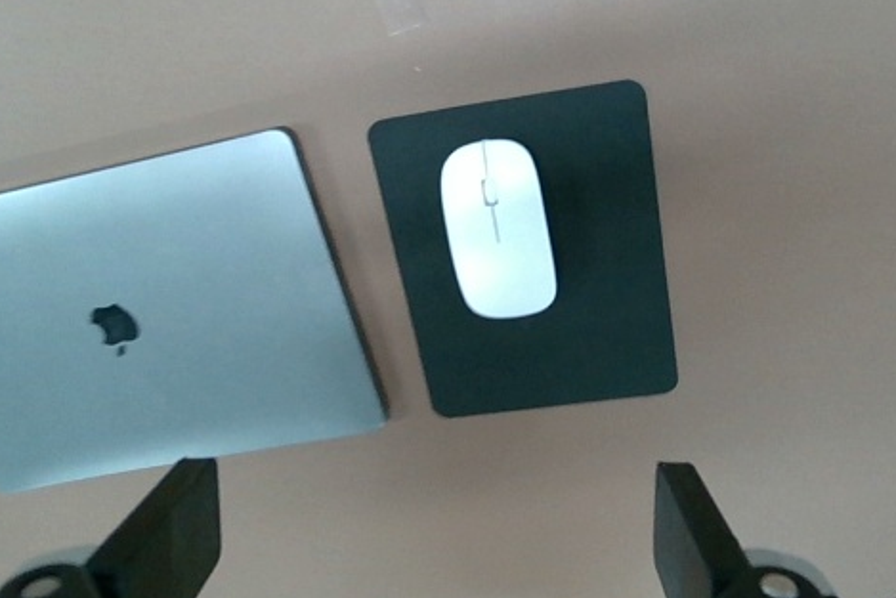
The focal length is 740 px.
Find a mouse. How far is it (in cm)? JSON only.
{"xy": [499, 237], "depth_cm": 43.3}
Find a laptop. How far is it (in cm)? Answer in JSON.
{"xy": [146, 314], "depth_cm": 47.6}
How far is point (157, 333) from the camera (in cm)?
48.1
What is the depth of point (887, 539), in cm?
50.8
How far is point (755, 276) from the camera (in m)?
0.451
